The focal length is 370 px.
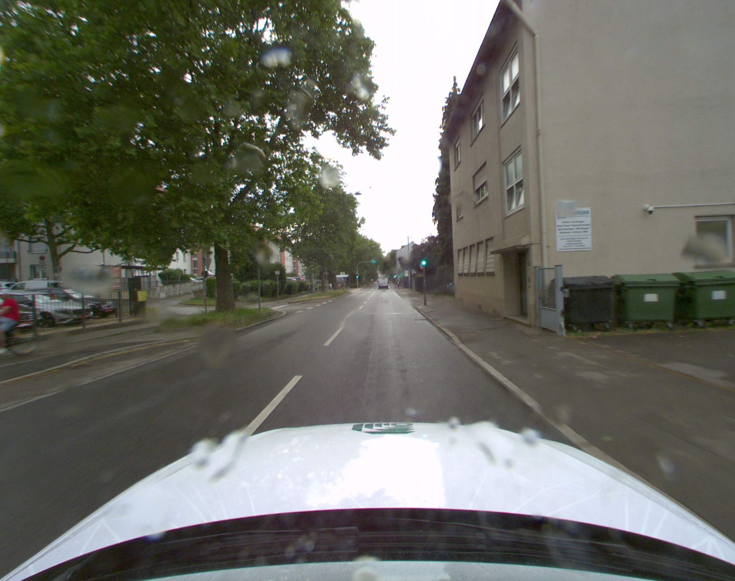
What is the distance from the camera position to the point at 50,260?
1478 inches

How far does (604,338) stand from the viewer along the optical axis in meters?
8.53

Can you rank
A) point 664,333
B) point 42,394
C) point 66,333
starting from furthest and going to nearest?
point 66,333 → point 664,333 → point 42,394

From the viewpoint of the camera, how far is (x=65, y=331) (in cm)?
1416

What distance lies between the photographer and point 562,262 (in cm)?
1051

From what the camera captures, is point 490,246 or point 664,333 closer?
point 664,333

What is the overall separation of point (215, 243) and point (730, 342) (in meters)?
16.0

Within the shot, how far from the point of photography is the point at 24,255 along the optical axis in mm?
37640

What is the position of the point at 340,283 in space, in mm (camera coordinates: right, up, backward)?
(-4510, 1220, -62082)

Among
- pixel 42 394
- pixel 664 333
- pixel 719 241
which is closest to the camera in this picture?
pixel 42 394

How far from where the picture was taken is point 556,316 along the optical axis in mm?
9392

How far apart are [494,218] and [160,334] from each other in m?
12.5

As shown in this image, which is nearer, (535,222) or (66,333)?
(535,222)

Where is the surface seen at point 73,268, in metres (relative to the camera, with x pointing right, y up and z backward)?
(-30.13, 2.21, -39.18)

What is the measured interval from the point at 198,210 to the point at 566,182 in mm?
11100

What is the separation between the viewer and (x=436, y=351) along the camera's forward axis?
8280mm

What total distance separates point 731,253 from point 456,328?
318 inches

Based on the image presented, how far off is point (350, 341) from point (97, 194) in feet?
39.5

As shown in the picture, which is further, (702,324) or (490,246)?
(490,246)

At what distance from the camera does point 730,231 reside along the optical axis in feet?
34.0

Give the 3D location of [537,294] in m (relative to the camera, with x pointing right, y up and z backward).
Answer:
(4.78, -0.12, -10.32)

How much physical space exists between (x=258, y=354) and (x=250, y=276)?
1443 inches

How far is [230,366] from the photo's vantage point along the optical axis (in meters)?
7.14
